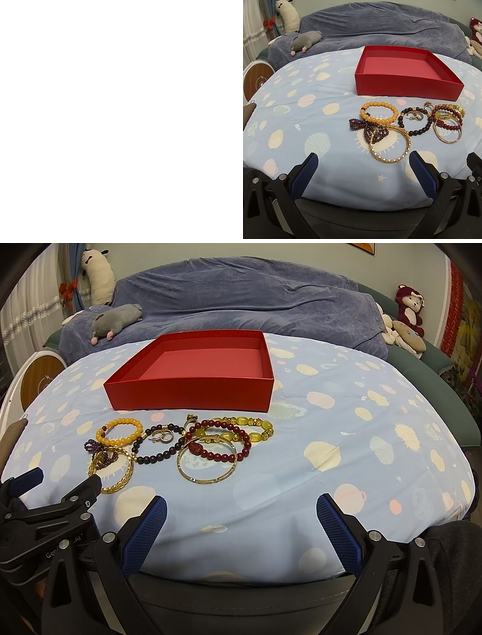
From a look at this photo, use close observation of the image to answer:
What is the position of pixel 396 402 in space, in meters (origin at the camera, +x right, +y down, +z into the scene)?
(0.337, -0.097, 0.298)

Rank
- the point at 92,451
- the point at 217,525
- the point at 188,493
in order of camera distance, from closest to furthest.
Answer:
the point at 217,525
the point at 188,493
the point at 92,451

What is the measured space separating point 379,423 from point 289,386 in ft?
0.538

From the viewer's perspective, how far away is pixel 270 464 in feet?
0.619

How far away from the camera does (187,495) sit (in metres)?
0.163

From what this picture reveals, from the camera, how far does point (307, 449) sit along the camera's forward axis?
203mm

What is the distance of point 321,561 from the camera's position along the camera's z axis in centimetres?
12.3

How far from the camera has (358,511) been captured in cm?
15.0

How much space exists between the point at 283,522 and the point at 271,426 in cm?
11.4

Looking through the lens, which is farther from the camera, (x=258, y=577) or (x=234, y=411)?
(x=234, y=411)

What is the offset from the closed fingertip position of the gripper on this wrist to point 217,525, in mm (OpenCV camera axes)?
(-22, 29, 15)

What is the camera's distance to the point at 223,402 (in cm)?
23.4

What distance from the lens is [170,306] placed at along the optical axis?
3.418ft

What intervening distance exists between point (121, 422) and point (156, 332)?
892 mm

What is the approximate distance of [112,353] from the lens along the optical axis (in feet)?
1.497

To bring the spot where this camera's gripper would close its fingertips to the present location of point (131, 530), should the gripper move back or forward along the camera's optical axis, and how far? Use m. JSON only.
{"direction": "back", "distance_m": 0.057}

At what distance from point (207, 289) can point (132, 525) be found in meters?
1.473

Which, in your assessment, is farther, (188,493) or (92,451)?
(92,451)

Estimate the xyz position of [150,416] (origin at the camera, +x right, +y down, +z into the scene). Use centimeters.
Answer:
(-12.7, -4.1, 23.5)

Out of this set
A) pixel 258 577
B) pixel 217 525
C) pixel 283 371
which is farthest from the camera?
pixel 283 371

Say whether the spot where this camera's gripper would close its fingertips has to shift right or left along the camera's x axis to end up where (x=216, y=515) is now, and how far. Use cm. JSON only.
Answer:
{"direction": "left", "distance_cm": 2.3}

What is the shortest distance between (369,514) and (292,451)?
0.360ft

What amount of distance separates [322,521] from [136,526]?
10.7 centimetres

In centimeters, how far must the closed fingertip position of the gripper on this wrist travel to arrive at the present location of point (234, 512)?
3.3

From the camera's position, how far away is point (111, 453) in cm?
19.1

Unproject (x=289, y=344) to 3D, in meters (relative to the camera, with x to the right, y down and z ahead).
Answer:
(0.131, -0.282, 0.453)

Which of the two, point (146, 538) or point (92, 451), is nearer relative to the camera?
point (146, 538)
